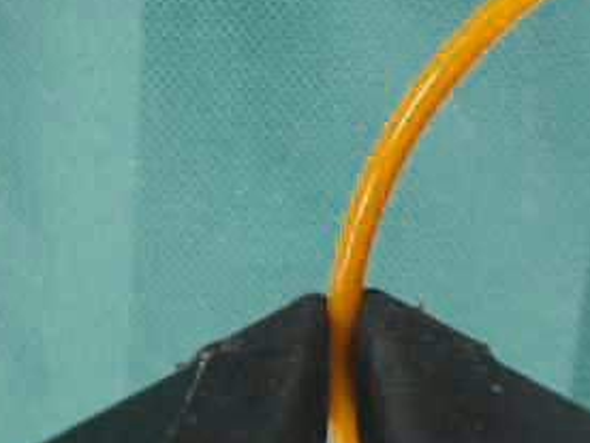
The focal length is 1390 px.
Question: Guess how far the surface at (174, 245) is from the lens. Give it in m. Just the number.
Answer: 0.250

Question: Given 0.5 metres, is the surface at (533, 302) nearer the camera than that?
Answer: Yes.

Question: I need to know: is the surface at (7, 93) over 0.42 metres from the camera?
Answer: No.

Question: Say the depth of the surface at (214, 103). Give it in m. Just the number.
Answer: 0.242

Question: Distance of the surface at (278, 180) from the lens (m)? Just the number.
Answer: 0.245

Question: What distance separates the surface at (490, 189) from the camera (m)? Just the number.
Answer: 0.240

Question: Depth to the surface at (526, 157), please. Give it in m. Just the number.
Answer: 0.238

